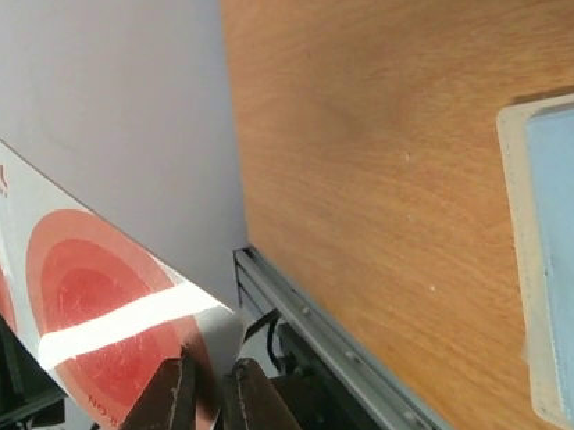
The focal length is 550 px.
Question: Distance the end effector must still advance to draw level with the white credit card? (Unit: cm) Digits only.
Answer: 1.8

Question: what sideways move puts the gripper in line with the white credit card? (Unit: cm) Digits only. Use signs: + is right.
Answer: -2.4

